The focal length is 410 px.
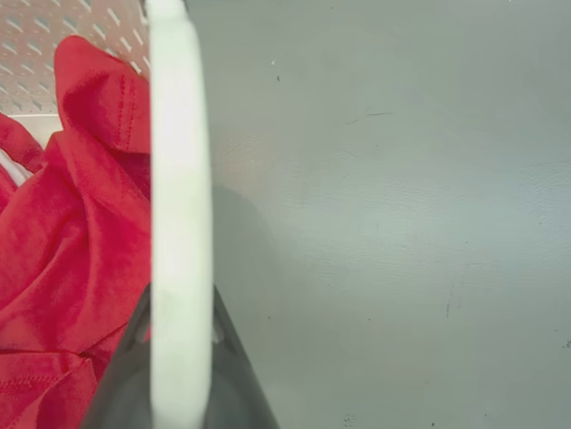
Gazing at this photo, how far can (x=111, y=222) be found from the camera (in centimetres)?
15.8

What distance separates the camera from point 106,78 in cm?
14.6

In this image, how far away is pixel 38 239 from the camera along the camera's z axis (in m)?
0.150

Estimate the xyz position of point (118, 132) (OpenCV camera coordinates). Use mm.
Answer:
(-63, -32, 154)

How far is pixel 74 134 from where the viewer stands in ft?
0.481

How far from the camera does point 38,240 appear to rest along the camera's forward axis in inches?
5.90

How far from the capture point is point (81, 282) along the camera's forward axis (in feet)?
0.512

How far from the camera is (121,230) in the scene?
162 mm

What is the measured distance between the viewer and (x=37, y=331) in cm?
14.6

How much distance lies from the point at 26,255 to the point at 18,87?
0.293ft

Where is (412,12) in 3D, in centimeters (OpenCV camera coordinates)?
(8.9, -14.5, 34.9)

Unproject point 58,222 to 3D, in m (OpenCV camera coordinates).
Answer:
(-0.091, 0.002, 0.155)

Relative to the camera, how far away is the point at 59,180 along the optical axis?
15.8 cm
